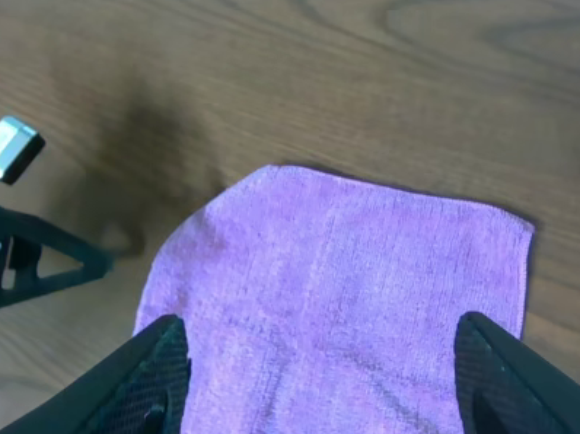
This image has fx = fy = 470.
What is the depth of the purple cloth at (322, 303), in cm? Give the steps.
Physical size ≈ 31.3 cm
Edge pixels: (140, 303), (523, 303)
Apparent size = 523 − 140 = 383 px
Depth = focal length × physical size ÷ apparent size = 470 × 31.3 ÷ 383 = 38.4 cm
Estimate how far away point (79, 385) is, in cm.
6.5
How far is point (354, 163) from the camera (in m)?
0.416
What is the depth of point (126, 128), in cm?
48.1
